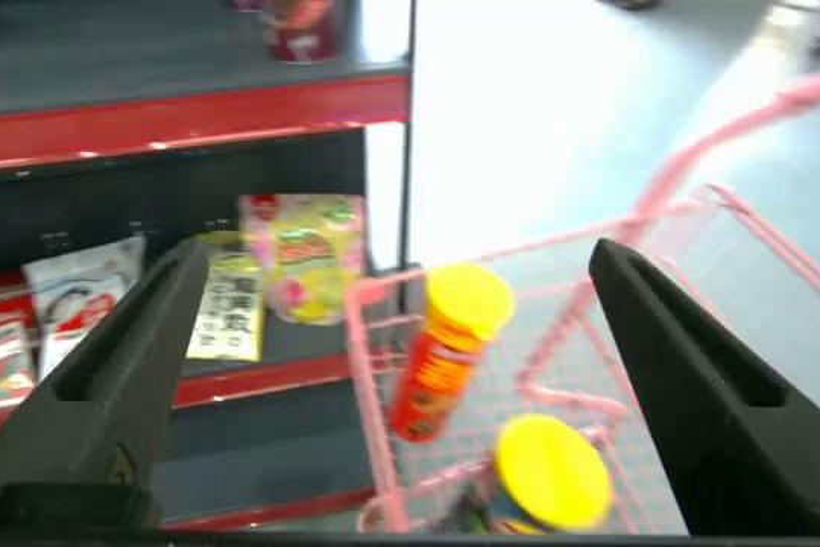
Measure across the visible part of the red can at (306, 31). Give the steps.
Real size ≈ 6.2 cm
Edge pixels: (268, 31), (339, 31)
Size in pixels = 339 − 268 = 71 px
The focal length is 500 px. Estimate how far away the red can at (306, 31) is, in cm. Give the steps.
Distance = focal length × real size ÷ size in pixels = 500 × 6.2 ÷ 71 = 43.7 cm
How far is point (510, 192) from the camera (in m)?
1.896
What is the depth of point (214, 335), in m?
0.740
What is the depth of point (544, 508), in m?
0.285
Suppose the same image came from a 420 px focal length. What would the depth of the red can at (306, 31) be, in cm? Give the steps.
Distance = focal length × real size ÷ size in pixels = 420 × 6.2 ÷ 71 = 36.7 cm
